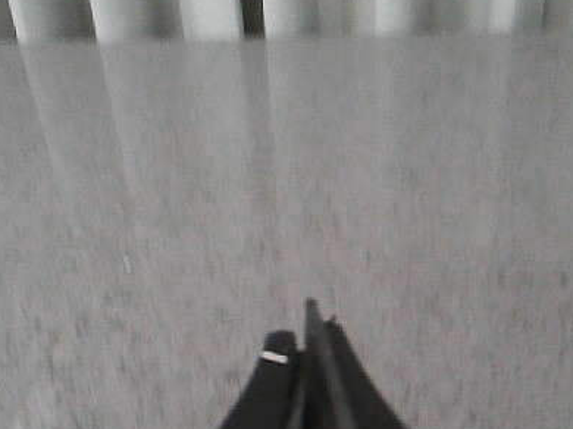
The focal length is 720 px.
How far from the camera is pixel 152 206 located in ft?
1.45

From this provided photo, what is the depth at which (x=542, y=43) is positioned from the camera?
65.8 cm

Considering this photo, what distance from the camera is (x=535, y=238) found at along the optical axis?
38.7cm

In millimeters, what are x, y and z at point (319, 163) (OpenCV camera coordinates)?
(22, -34, 479)

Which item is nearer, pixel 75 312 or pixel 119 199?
pixel 75 312

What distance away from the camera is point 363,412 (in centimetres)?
8.7

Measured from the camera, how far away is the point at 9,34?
0.80 metres

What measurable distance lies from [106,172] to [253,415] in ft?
1.37

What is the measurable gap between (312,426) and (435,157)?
40.1cm

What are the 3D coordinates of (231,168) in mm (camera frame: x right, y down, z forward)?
(-37, -31, 480)

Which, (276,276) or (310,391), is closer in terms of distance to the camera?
(310,391)

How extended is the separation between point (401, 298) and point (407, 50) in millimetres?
372

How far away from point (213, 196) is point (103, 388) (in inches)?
6.46

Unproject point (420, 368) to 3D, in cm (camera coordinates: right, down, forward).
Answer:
(5.7, 6.5, 31.0)

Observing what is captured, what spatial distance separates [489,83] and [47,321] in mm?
396

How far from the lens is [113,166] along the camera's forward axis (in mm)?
492

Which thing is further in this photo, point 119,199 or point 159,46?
point 159,46

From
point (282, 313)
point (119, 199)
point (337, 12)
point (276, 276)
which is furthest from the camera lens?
point (337, 12)

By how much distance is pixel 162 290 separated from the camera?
367mm

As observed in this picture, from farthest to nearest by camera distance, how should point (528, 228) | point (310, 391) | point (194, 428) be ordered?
point (528, 228)
point (194, 428)
point (310, 391)

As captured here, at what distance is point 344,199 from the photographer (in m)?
0.44

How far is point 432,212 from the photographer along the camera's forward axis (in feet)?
1.37

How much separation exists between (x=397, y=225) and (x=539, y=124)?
0.560 feet
